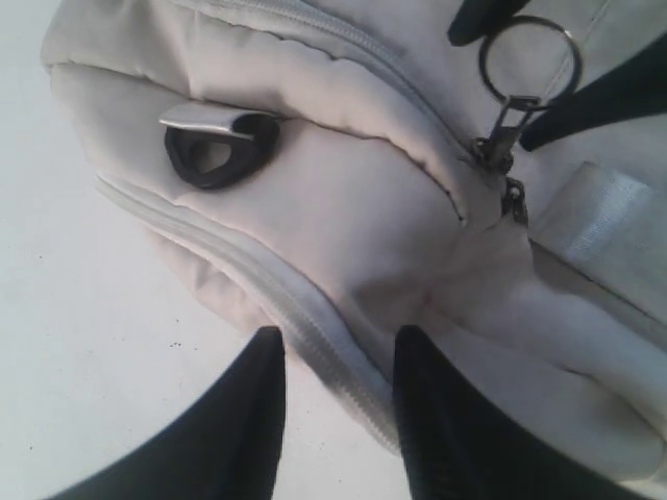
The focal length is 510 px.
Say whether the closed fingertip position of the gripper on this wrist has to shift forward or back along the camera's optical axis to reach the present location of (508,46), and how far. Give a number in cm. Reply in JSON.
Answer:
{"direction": "forward", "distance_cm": 13.1}

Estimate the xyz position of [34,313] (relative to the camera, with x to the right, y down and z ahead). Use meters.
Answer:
(-0.242, 0.070, 0.423)

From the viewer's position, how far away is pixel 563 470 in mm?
65

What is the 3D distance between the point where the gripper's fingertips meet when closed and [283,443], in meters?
0.23

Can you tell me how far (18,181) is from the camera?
17.87 inches

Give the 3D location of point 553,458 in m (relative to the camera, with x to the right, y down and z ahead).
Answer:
(0.029, 0.031, 0.068)

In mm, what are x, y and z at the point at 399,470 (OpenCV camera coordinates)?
(38, 135, 286)

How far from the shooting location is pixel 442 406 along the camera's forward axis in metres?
0.08

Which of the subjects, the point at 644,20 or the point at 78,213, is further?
the point at 78,213

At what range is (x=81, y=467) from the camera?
37.8 centimetres

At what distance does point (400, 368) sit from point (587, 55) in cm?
19.4

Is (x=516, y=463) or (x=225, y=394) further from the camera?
(x=225, y=394)

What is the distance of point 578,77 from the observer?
232 millimetres

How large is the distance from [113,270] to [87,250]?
0.03 metres

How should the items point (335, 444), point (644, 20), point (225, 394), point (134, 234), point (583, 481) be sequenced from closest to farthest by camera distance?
point (583, 481) → point (225, 394) → point (644, 20) → point (335, 444) → point (134, 234)

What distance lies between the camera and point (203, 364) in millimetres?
354

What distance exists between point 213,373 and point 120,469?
296 millimetres

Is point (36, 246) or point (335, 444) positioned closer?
point (335, 444)

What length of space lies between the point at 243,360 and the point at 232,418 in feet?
0.06

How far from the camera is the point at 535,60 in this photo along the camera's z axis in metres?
0.24

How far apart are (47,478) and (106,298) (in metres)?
0.14

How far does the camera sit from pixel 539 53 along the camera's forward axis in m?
0.24

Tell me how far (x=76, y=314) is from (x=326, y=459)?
23.2 cm

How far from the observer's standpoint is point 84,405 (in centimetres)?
38.8

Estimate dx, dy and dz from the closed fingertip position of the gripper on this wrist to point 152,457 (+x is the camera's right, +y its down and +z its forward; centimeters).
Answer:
(-2.5, -0.1, -5.1)

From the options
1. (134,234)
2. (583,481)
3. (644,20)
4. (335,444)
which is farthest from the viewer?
(134,234)

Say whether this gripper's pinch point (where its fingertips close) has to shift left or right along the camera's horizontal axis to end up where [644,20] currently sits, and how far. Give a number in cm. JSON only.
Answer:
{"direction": "right", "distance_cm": 13.4}
